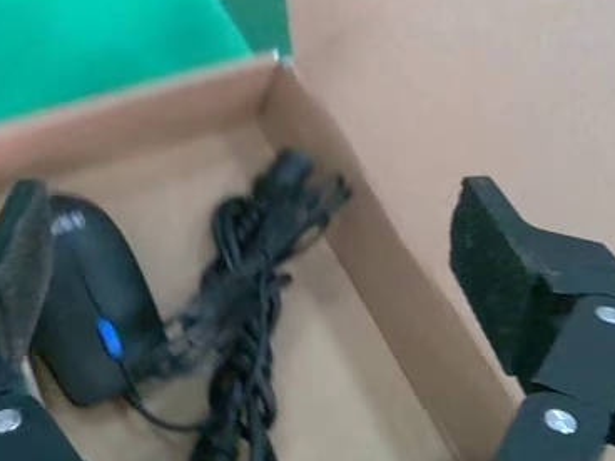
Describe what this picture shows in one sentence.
Two dark gripper fingers frame an open cardboard box that holds a black computer mouse with a blue scroll wheel and a bundle of black cables, with something green behind the box.

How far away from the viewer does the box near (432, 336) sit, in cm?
36.5

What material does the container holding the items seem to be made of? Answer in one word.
Cardboard

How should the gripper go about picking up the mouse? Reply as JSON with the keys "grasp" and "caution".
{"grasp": "Close the fingers on the two long sides of the mouse body and lift it straight up.", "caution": "Its cord runs close to the bundle of black cables, so lift slowly in case it snags."}

